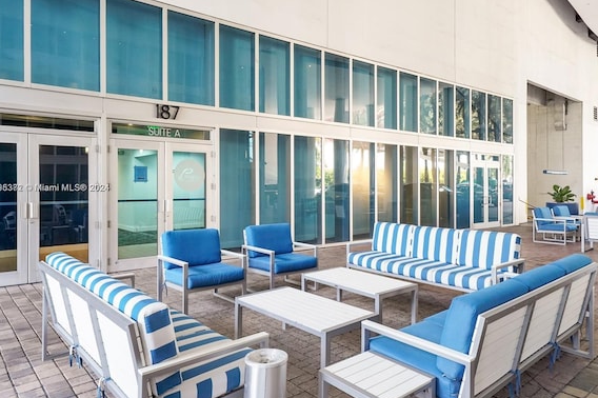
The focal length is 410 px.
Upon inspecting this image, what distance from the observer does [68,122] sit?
21.1 feet

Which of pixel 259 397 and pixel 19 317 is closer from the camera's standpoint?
pixel 259 397

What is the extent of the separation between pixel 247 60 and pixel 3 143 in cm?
435

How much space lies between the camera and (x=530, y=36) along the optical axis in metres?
15.1

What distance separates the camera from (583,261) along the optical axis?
323 centimetres

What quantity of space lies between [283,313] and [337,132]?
22.5 ft

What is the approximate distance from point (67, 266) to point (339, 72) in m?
8.03

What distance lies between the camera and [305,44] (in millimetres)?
8986

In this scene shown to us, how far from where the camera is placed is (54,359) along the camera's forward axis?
11.8 ft

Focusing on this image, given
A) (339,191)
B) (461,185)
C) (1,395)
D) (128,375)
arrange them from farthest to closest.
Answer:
(461,185) → (339,191) → (1,395) → (128,375)

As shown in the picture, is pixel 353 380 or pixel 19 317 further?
pixel 19 317

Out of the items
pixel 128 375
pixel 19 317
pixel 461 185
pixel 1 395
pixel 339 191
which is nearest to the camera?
pixel 128 375

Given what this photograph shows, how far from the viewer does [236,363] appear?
234 cm

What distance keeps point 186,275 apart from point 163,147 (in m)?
3.50

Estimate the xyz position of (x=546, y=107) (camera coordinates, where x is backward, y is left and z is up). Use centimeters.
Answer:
(-1964, -1204, 442)

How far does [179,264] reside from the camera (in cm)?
457

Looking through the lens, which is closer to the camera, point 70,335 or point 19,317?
point 70,335

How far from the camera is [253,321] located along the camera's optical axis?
4.51m

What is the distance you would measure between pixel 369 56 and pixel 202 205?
18.3 ft

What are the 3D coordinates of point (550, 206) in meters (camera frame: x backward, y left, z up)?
(-12.04, -7.43, -0.23)

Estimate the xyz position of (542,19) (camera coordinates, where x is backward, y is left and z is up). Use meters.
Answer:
(-15.89, -9.63, 7.09)

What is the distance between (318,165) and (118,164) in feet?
13.8

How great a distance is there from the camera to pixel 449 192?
1257 centimetres
